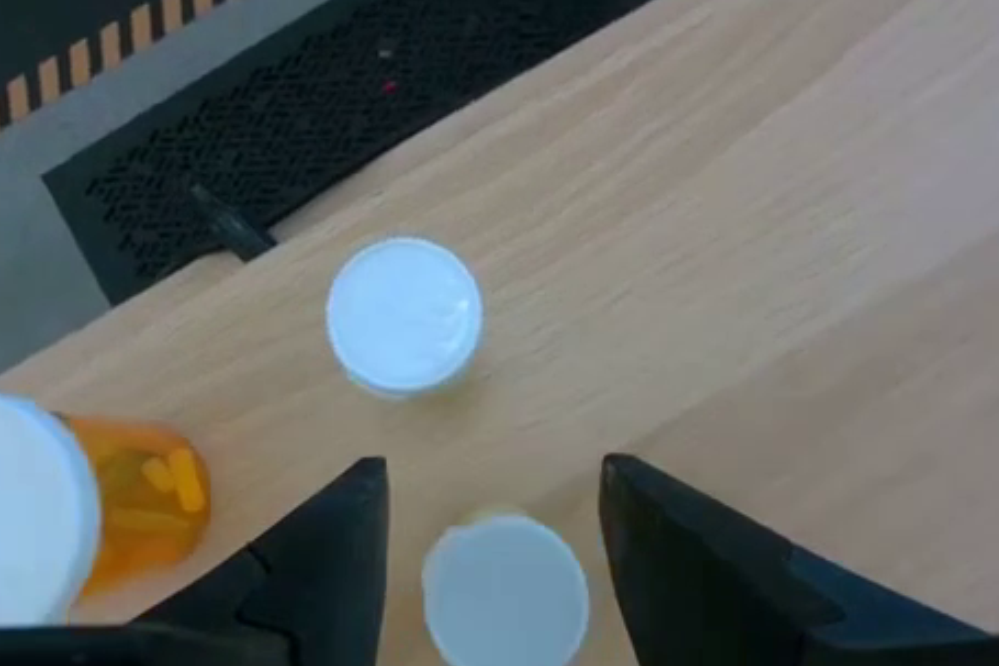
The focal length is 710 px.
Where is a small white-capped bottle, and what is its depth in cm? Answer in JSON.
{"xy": [405, 313], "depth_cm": 11.9}
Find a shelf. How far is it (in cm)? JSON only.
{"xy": [861, 249], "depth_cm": 17.5}
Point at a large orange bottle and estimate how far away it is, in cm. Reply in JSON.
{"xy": [7, 508], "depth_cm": 11.6}
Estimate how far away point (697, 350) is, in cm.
17.6
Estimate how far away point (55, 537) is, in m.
0.114
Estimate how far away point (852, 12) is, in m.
0.181
